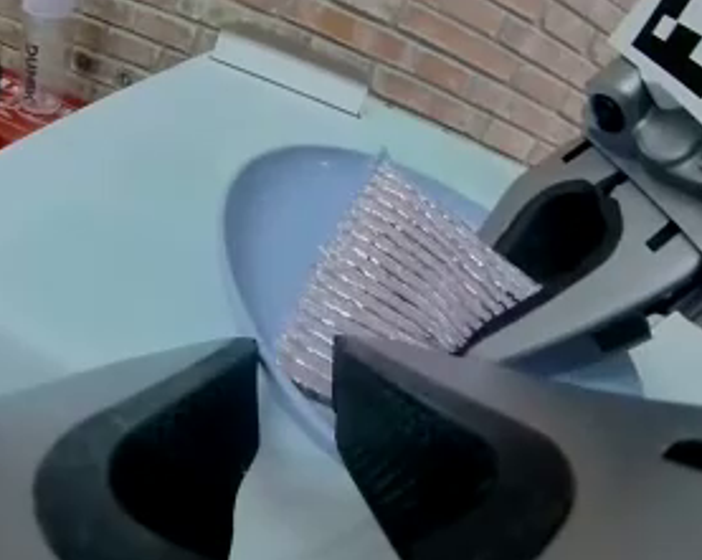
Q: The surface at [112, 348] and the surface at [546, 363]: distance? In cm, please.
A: 16.6
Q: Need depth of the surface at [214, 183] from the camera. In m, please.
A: 0.238
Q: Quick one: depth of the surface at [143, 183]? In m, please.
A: 0.202
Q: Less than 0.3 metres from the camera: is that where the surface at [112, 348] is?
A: Yes
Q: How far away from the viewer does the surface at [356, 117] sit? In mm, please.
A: 496
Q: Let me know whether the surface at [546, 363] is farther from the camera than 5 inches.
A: Yes
